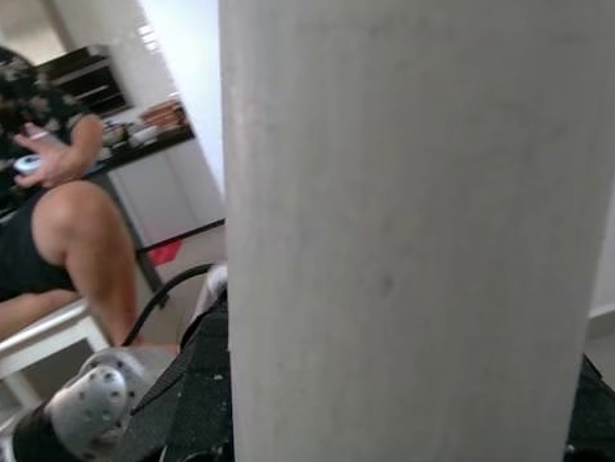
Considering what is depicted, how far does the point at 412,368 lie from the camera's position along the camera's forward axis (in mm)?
57

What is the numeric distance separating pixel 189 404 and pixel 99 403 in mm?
274

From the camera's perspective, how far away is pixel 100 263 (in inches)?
40.00

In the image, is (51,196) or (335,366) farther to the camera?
(51,196)

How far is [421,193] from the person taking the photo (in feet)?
0.17

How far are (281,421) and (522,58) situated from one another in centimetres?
4.4

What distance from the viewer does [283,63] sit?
0.175 ft

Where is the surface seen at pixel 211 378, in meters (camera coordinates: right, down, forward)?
(-0.013, 0.019, 0.069)

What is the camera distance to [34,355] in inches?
44.88

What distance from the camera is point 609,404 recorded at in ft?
0.23

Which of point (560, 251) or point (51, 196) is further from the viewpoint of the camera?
point (51, 196)

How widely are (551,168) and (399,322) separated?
2.2cm

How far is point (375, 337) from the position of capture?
5.7 centimetres

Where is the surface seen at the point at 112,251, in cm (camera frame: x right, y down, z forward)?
(-38.1, 4.0, 102.3)

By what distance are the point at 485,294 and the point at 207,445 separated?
0.115ft

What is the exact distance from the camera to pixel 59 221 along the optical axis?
97.6 cm

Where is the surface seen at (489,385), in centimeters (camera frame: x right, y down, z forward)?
(2.0, 1.7, 5.8)

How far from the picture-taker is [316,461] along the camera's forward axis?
56 mm

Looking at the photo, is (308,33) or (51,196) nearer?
(308,33)

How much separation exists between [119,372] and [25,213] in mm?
877
